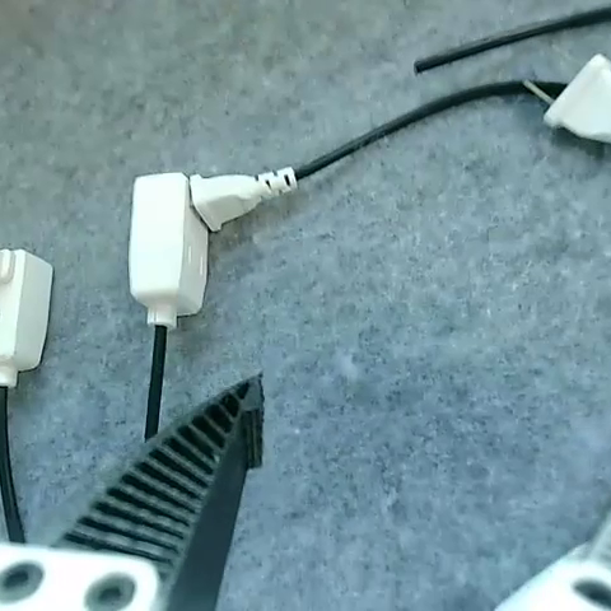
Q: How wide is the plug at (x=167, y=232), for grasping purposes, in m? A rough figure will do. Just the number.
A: 0.03
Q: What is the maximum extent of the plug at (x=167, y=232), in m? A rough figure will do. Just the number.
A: 0.06
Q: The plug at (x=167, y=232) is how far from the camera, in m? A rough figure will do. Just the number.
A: 0.20
